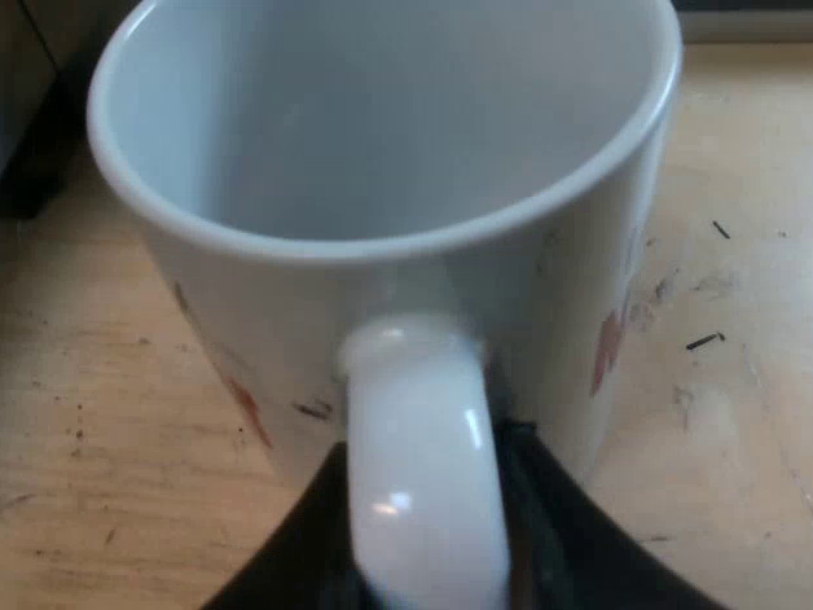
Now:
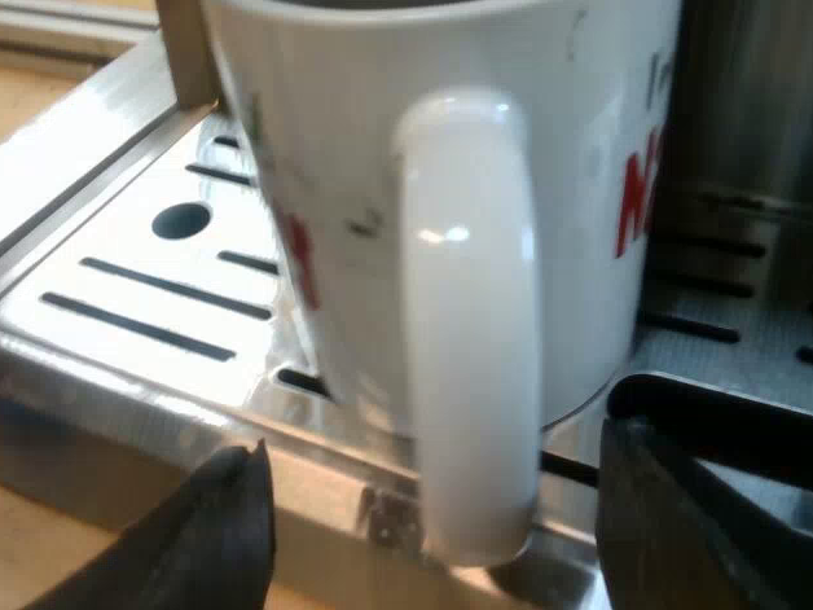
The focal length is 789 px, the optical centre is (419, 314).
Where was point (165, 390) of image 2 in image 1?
out of view
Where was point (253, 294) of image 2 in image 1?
out of view
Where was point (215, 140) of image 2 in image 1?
out of view
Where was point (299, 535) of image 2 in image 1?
out of view
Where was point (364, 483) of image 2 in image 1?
out of view
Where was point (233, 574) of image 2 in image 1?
on the gripper
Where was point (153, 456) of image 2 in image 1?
out of view
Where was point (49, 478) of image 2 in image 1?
out of view
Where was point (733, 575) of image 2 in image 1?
on the gripper
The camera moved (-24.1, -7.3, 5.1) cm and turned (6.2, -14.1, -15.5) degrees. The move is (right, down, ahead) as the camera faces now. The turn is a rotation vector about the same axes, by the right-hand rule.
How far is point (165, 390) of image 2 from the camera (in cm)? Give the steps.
Same point in image 1: out of view, so can't triangulate
Depth by eye ≈ 19.6 cm
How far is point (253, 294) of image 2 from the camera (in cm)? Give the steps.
Same point in image 1: out of view, so can't triangulate
Depth by eye ≈ 21.7 cm
